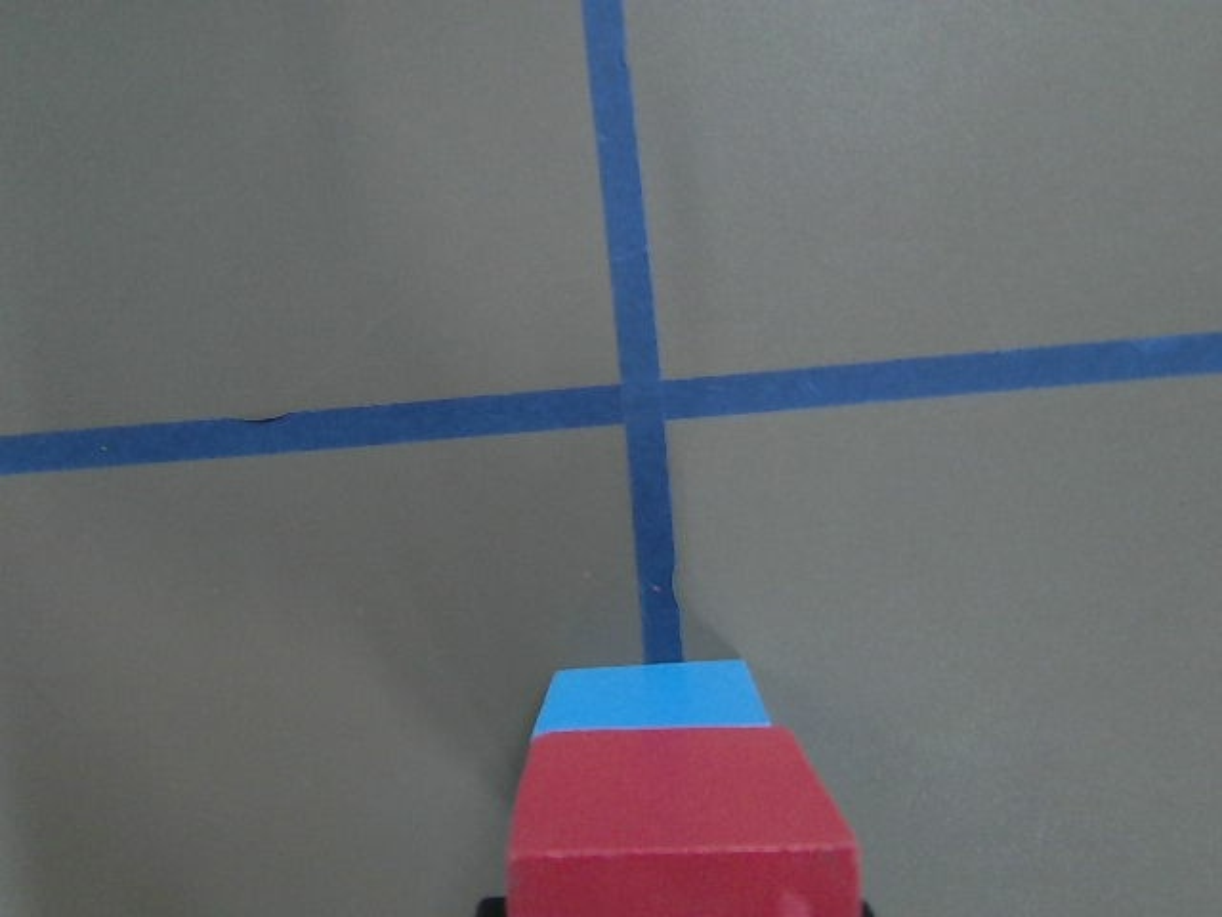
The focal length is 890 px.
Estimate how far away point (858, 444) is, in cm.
22.1
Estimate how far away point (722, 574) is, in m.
0.22
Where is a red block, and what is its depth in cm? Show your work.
Pixel: (642, 822)
Edges: (514, 822), (846, 822)
Apparent size = 846 - 514 = 332 px
Physical size: about 5.1 cm
Distance = focal length * physical size / apparent size = 890 * 5.1 / 332 = 13.7 cm
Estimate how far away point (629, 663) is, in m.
0.23
